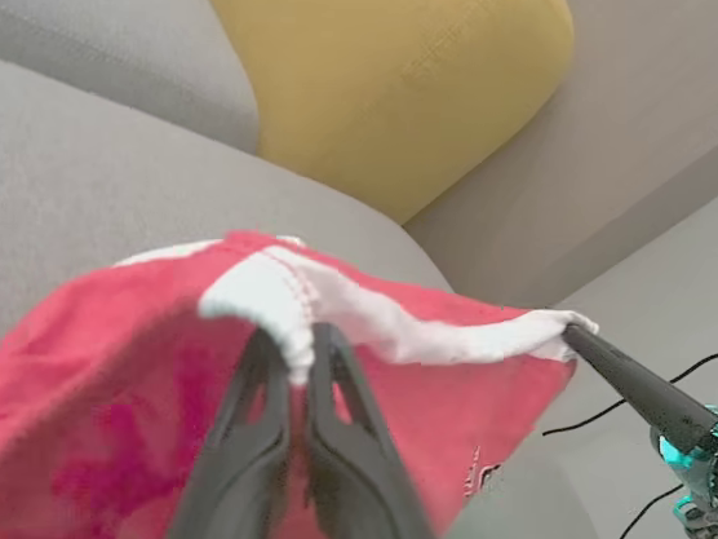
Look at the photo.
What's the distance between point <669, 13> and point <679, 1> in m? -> 0.018 metres
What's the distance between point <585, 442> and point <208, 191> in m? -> 0.842 metres
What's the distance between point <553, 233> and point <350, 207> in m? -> 0.350 metres
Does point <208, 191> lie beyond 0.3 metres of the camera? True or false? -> True
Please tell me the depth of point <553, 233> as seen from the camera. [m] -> 0.923 metres
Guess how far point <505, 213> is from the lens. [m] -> 0.953 metres
